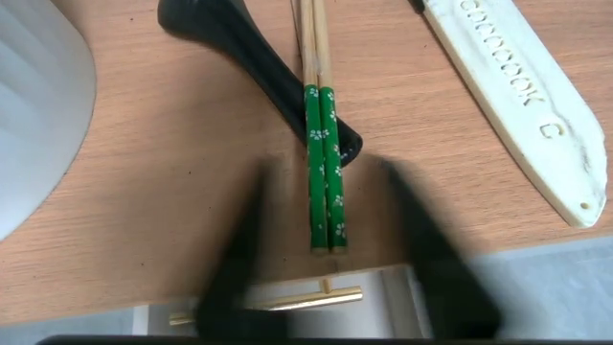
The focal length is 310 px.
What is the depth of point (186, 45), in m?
0.18
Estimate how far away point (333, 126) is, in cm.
13.7
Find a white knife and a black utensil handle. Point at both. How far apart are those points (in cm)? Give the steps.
White knife: pixel (517, 86), depth: about 15.8 cm
Black utensil handle: pixel (259, 67), depth: about 16.0 cm
Gap across the image: about 13.2 cm
Depth gap = 16.0 - 15.8 = 0.2 cm
Straight-line distance = sqrt(gap across the image^2 + depth gap^2) = sqrt(13.2^2 + 0.2^2) = 13.2 cm
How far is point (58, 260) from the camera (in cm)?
14.1
